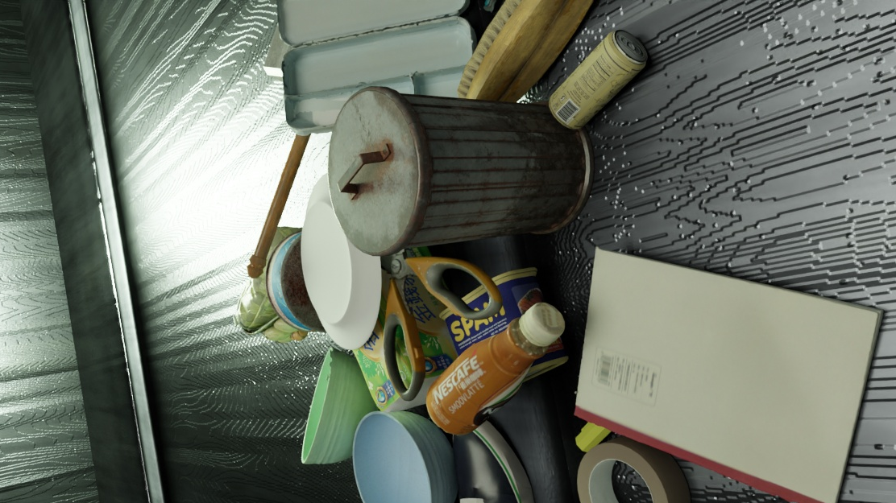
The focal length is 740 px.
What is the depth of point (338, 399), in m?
0.898
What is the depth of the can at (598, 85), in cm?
60.2
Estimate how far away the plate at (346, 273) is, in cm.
78.0
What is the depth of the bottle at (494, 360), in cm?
64.4
